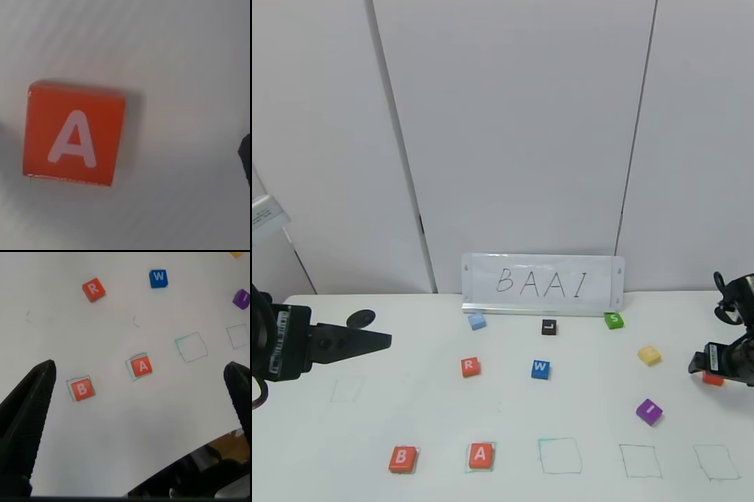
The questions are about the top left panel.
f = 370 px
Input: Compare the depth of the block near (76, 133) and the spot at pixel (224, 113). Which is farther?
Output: spot at pixel (224, 113)
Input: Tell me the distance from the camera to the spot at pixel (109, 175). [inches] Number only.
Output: 4.7
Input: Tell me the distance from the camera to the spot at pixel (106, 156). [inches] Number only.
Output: 4.6
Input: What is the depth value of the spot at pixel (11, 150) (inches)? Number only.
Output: 5.2
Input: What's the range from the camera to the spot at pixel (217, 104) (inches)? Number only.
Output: 5.3
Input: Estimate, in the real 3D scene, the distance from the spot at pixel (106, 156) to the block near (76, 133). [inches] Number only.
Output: 0.5
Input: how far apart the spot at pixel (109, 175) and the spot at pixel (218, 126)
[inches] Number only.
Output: 1.7
